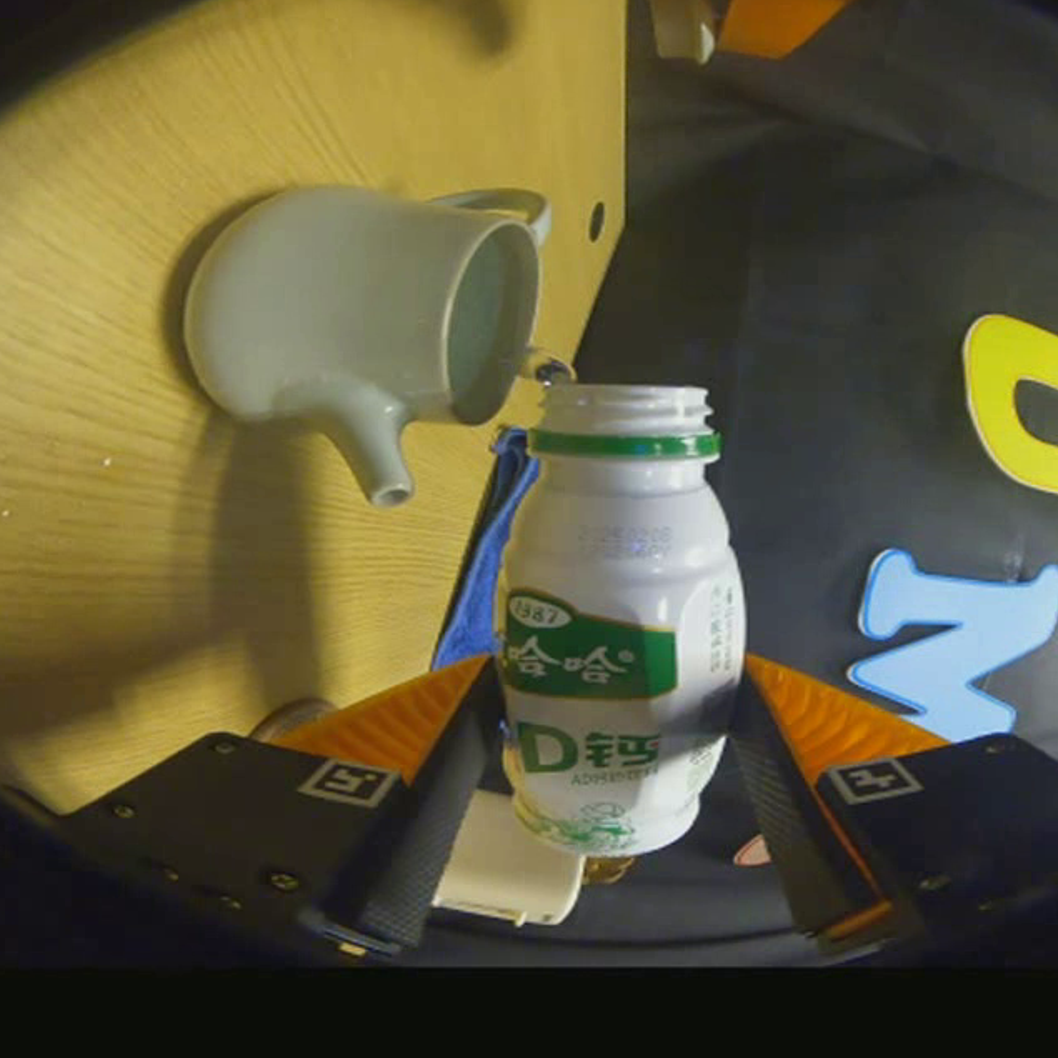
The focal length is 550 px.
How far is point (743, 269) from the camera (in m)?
0.566
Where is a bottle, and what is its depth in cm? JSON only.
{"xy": [618, 627], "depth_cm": 10.7}
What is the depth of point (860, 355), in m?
0.538
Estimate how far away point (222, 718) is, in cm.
13.4
